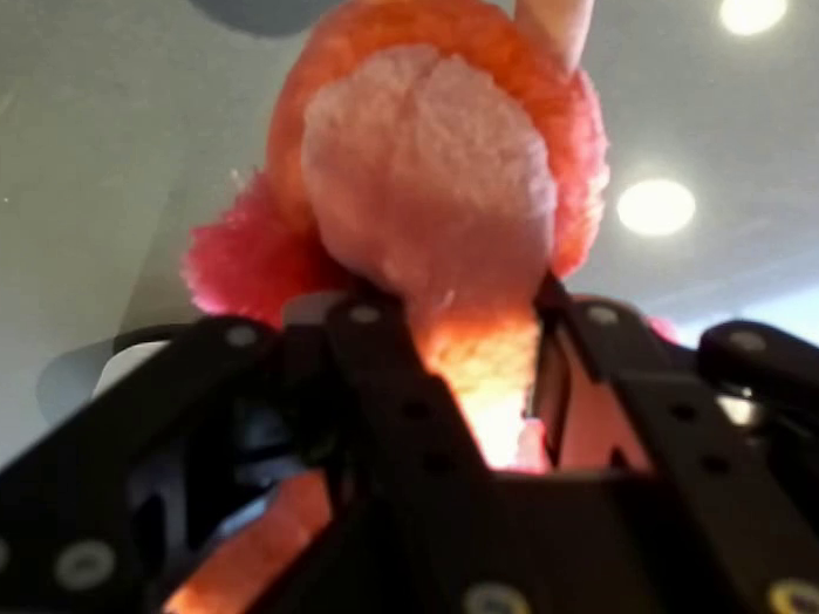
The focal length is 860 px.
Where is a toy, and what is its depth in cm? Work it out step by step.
Pixel: (425, 190)
Edges: (298, 61), (603, 139)
Span in the image = sqrt((603 - 298)^2 + (139 - 61)^2) = 315 px
Actual span ≈ 5.8 cm
Distance = focal length * actual span / span in the image = 860 * 5.8 / 315 = 15.8 cm
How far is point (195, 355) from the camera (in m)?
0.12
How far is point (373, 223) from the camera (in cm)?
14.7
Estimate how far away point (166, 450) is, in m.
0.10
